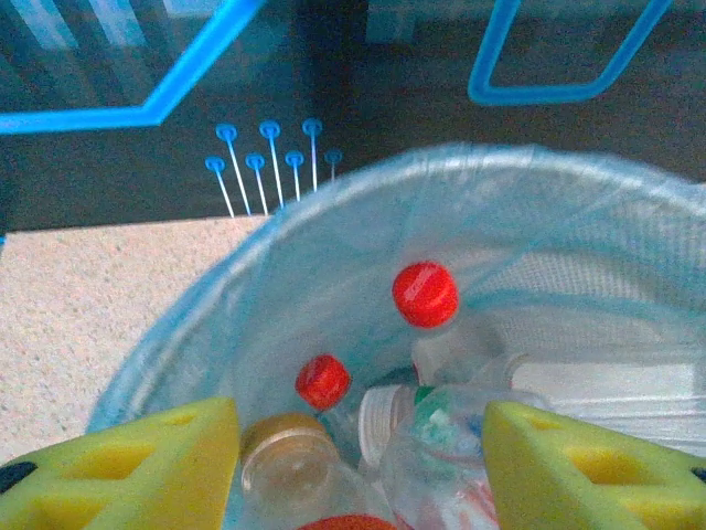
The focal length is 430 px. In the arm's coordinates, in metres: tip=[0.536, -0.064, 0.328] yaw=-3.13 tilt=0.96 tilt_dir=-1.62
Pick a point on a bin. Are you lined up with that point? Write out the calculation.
Bin: pixel (577, 251)
Going straight down, the gripper lands at: (329, 473)
Gap right in the image ≈ 0.097 m
Gap up in the image ≈ 0.077 m
Image right, in the arm's axes = (cos(yaw), sin(yaw)) = (cos(-3.13), sin(-3.13)) = (-1.000, -0.012)
Image up, in the arm's axes = (-sin(yaw), cos(yaw)) = (0.012, -1.000)
Move = gap right × image right + gap up × image up = 0.097 × (-1.000, -0.012) + 0.077 × (0.012, -1.000) = (-0.096, -0.078) m
Target = tip + move = (0.536, -0.064) + (-0.096, -0.078) = (0.440, -0.142) m
Length of the move = √((-0.096)² + (-0.078)²) = 0.124 m
Lined up (within 0.02 m)? 0.124 ≥ 0.02, so no
